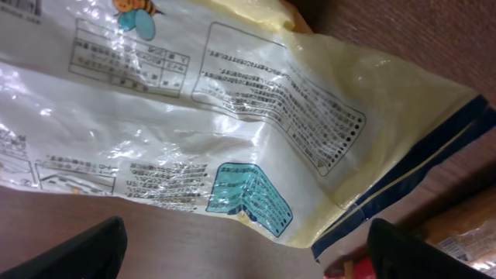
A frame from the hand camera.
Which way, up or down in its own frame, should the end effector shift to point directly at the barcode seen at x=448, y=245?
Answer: Move the gripper down.
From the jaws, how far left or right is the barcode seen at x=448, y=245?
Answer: Looks like 16.2 cm to the right.
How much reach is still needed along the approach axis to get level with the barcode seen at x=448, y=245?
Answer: Estimated 7.5 cm.
